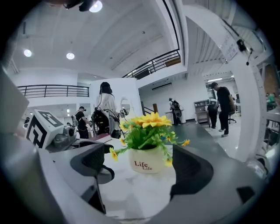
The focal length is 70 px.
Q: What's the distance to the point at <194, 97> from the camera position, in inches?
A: I'd estimate 122 inches.
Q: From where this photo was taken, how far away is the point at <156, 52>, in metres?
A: 4.59 metres or so.
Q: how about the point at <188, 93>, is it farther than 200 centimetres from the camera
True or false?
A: True
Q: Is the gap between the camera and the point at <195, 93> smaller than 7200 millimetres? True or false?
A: True
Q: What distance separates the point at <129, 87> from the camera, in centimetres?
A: Maybe 204 centimetres.
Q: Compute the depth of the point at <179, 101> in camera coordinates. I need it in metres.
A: It's roughly 3.54 metres from the lens.
